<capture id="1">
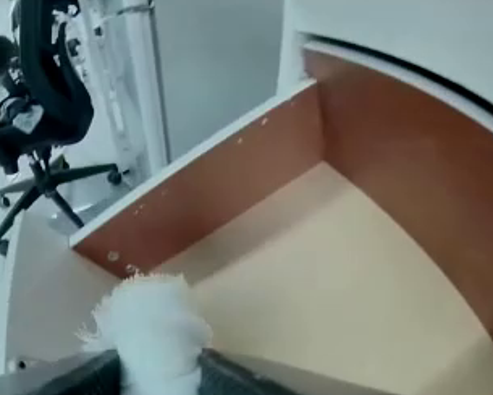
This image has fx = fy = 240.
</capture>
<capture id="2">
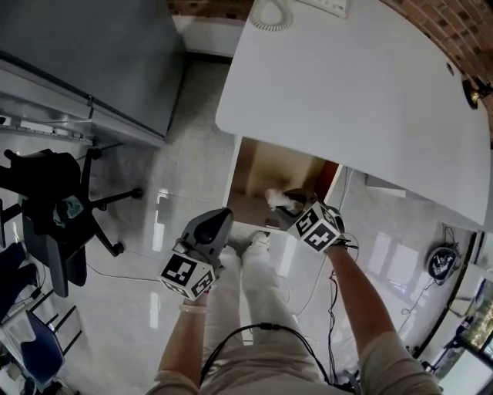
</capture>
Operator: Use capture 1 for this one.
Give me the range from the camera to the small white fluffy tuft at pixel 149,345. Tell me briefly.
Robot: Approximately 3.5 inches.
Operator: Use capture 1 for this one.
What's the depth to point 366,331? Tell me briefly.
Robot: About 7.3 inches.
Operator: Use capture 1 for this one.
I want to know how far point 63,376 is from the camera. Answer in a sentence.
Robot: It's 2.1 inches away.
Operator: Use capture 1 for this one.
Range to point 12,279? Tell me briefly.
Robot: Around 3.9 inches.
